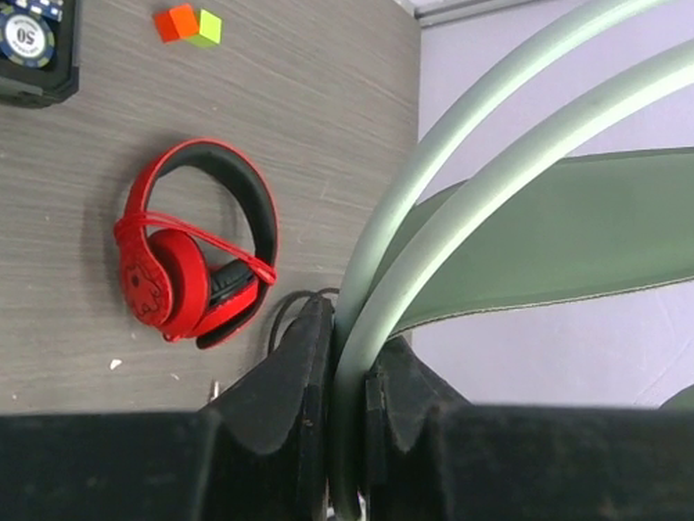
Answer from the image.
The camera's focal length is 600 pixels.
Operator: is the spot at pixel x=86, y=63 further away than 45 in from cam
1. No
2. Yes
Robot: 1. No
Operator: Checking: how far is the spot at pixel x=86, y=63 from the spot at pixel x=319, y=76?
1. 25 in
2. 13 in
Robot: 2. 13 in
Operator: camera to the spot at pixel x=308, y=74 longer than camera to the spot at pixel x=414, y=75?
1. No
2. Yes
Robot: 1. No
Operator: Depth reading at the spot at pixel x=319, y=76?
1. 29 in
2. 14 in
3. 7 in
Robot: 1. 29 in
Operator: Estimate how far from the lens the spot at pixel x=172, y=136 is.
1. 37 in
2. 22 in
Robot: 2. 22 in
